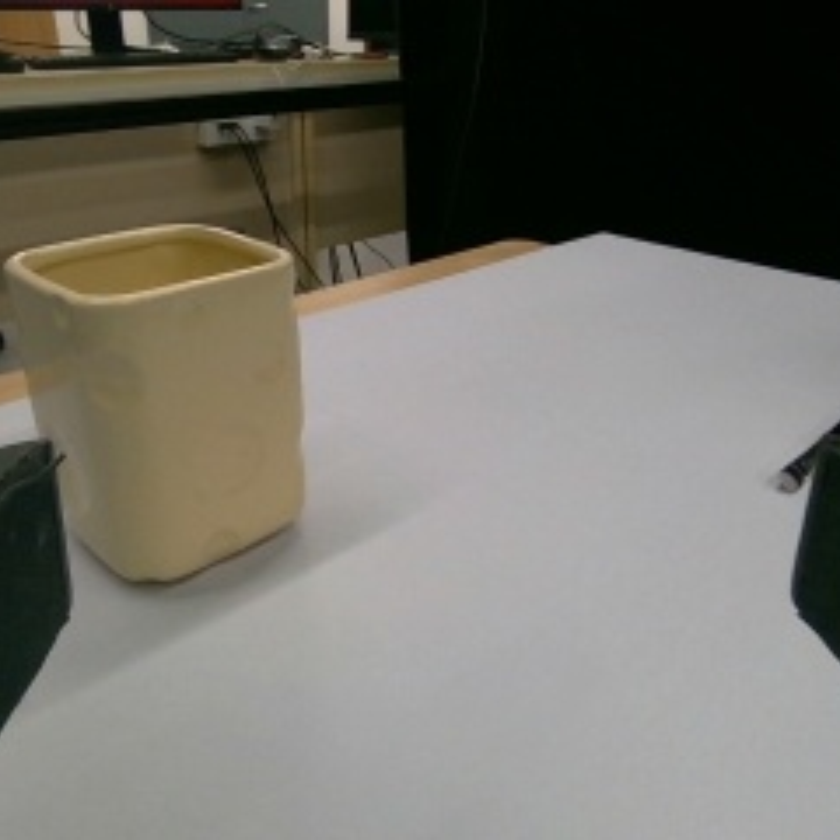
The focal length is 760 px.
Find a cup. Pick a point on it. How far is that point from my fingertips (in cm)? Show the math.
Where the fingertips would meet: at (412, 470), depth ≈ 11.4 cm
Cup: at (159, 330), depth ≈ 23.0 cm
Ahead = object depth − fingertip depth = 23.0 − 11.4 = 11.6 cm
Right of the fingertips ≈ -6.7 cm
Down from the fingertips ≈ -3.5 cm
Total distance = √(ahead² + right² + down²) = √(11.6² + (-6.7)² + (-3.5)²) = 13.8 cm
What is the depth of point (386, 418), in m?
0.393
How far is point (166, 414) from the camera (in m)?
0.243
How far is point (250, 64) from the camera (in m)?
1.625
